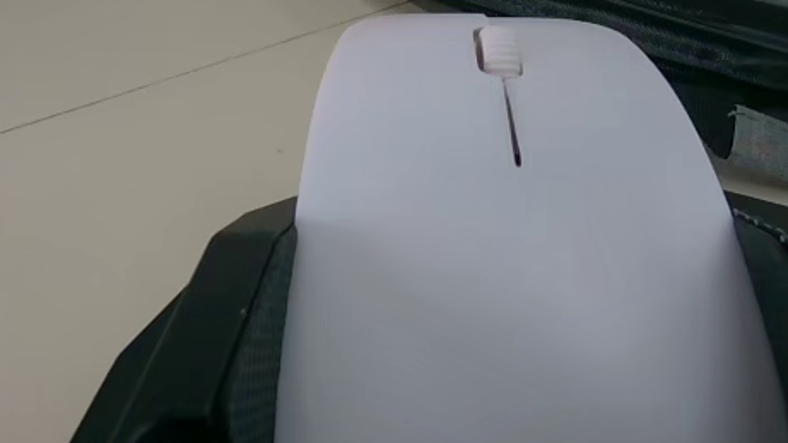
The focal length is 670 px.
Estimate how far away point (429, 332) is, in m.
0.075
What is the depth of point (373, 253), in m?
0.081
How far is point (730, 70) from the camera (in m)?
0.219
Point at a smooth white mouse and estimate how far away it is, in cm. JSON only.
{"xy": [529, 377], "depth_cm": 7.2}
